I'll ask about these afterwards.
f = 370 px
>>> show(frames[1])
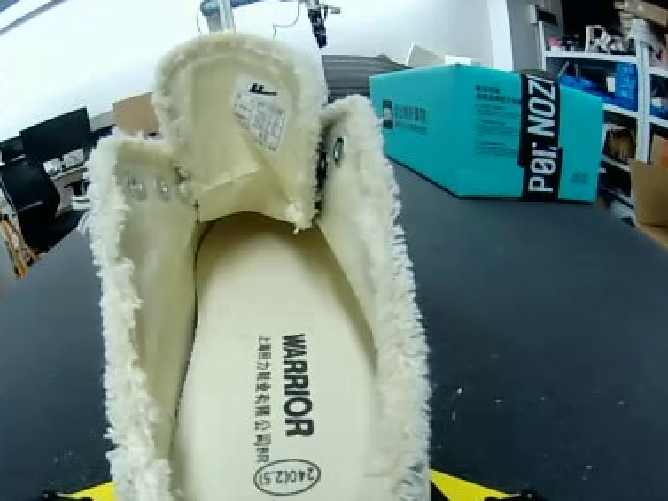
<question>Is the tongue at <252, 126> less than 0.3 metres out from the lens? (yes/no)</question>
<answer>Yes.</answer>
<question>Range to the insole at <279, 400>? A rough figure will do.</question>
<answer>Approx. 0.10 metres.</answer>
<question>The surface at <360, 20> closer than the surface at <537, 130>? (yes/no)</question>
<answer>No.</answer>
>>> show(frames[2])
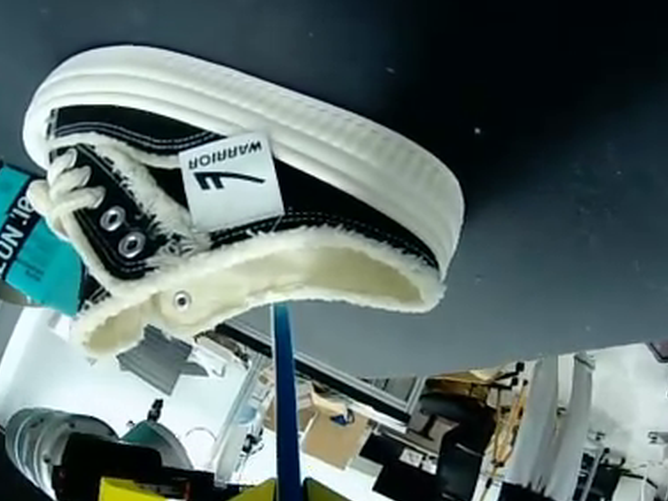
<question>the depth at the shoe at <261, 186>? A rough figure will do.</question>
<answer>Approx. 0.13 metres.</answer>
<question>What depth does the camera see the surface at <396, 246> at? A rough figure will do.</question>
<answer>Approx. 0.14 metres.</answer>
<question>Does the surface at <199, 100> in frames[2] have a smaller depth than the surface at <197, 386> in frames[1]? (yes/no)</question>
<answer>No.</answer>
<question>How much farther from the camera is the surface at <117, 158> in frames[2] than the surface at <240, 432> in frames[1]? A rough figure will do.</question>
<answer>0.05 metres.</answer>
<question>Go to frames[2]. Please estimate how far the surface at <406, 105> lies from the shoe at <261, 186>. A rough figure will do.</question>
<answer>Approx. 0.06 metres.</answer>
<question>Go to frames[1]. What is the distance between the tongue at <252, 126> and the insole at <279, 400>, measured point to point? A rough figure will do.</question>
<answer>Approx. 0.10 metres.</answer>
